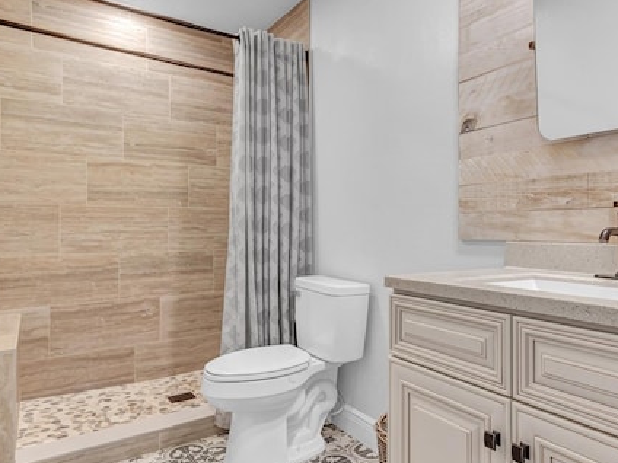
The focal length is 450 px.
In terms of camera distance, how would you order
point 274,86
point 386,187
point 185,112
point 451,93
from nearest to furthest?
point 451,93 → point 386,187 → point 274,86 → point 185,112

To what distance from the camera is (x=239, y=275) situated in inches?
92.7

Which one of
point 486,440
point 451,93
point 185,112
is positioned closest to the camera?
point 486,440

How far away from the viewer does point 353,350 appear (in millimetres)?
2083

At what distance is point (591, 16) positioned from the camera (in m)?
1.22

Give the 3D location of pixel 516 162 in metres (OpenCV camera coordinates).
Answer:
(0.69, -0.23, 1.44)

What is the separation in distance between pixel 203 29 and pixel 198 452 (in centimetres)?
208

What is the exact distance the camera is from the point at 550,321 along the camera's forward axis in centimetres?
83

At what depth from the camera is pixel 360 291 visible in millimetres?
2058

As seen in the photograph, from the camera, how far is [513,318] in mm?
890

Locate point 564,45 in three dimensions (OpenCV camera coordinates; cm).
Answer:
(77, -56, 128)

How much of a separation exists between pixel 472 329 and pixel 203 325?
2455mm

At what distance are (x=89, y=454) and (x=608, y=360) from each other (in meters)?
2.09

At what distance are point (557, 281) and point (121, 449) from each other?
1.95m

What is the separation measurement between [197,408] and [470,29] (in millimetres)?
2173

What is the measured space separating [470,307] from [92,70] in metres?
2.70

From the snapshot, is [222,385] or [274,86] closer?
[222,385]

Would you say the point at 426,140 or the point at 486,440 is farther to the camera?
the point at 426,140

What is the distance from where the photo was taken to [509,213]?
1451 millimetres

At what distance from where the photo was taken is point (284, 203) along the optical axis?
8.16ft

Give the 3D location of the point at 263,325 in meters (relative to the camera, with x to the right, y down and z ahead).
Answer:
(-0.23, 0.49, 2.39)

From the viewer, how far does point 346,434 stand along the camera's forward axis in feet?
7.37

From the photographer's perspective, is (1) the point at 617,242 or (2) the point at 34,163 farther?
(2) the point at 34,163
